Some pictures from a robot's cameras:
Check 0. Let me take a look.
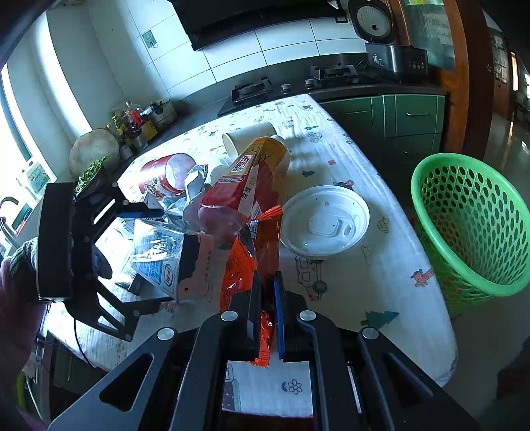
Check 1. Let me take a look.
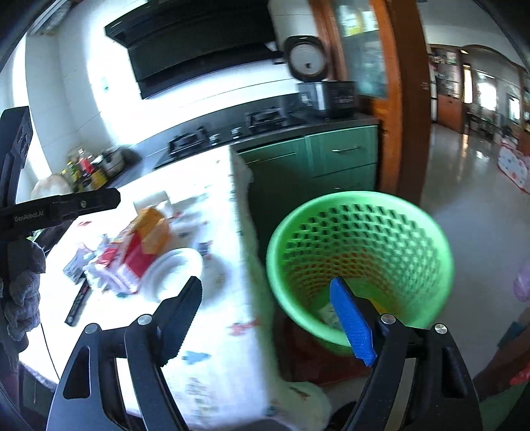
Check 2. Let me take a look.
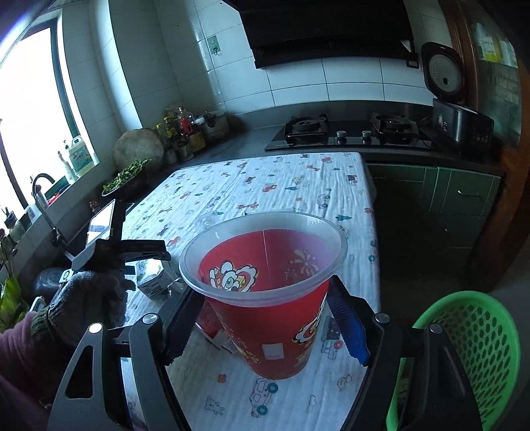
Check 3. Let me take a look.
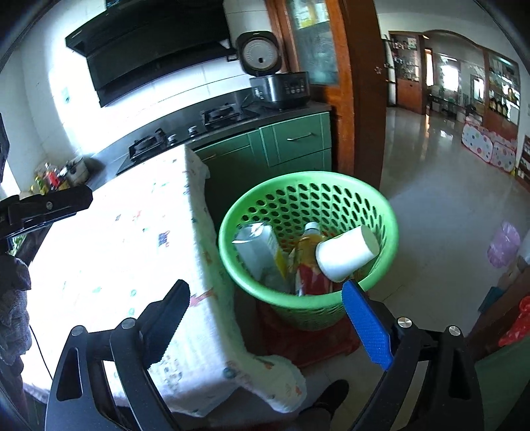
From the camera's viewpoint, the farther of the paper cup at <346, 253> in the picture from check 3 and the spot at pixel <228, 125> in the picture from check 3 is the spot at pixel <228, 125> in the picture from check 3.
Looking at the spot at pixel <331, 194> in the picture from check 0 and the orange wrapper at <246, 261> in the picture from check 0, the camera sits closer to the orange wrapper at <246, 261> in the picture from check 0.
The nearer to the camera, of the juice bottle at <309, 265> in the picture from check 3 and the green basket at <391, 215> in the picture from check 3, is the green basket.
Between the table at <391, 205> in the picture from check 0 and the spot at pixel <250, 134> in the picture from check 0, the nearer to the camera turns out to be the table at <391, 205> in the picture from check 0.
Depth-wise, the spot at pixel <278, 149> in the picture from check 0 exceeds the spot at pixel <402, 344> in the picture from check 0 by six inches.
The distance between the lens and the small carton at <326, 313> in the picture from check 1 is fourteen inches.
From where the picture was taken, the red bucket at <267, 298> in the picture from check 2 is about three inches away.
